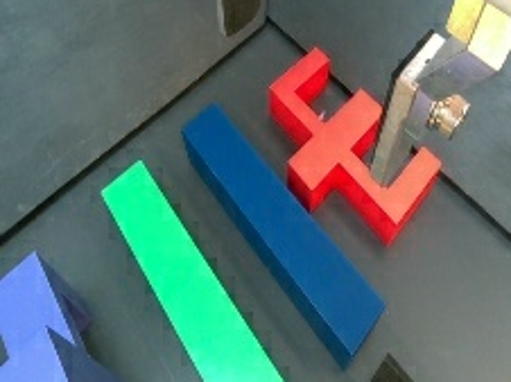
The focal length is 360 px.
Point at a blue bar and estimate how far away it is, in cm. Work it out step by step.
Pixel: (283, 233)
Endpoints: (256, 252), (306, 213)
Span in pixels = sqrt((306 - 256)**2 + (252 - 213)**2) = 63 px
Real span ~ 4.8 cm
Depth = focal length * real span / span in pixels = 360 * 4.8 / 63 = 27.4 cm
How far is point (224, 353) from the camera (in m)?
0.230
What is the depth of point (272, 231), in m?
0.270
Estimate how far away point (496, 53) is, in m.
0.092
